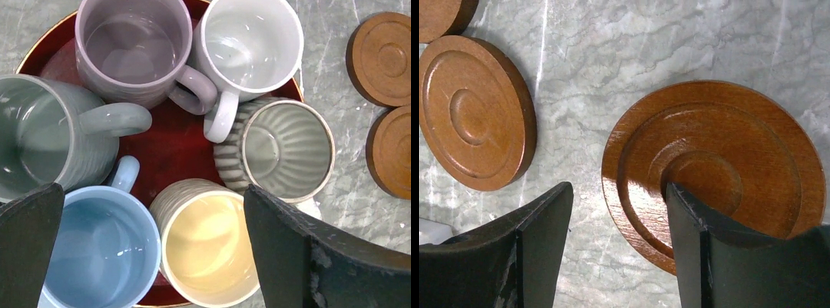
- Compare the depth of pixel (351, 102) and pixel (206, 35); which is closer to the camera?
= pixel (206, 35)
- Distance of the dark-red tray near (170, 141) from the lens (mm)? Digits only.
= 339
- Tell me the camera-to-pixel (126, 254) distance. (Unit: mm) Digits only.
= 304
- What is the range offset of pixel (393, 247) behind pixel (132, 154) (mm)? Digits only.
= 81
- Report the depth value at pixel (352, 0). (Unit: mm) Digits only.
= 407
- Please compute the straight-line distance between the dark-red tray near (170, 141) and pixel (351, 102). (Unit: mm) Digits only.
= 216
